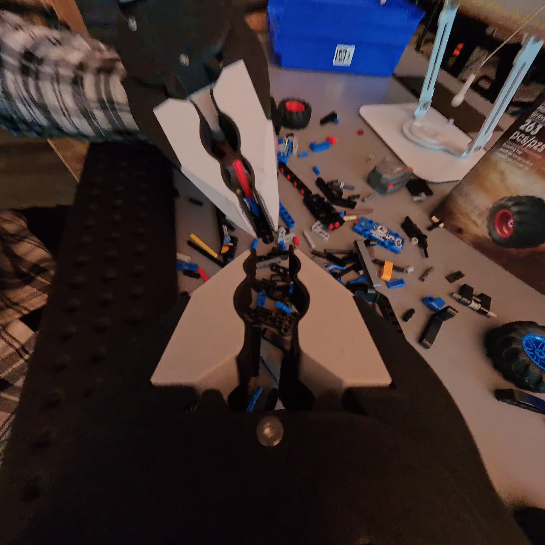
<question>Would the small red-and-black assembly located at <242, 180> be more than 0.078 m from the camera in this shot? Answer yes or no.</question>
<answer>yes</answer>
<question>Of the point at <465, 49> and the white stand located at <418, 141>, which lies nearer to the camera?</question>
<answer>white stand located at <418, 141></answer>
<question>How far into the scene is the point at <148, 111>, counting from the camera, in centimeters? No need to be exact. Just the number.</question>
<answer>15</answer>
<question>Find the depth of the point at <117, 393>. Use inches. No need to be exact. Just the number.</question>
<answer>2</answer>
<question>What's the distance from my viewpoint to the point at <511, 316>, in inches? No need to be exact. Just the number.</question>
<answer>9</answer>
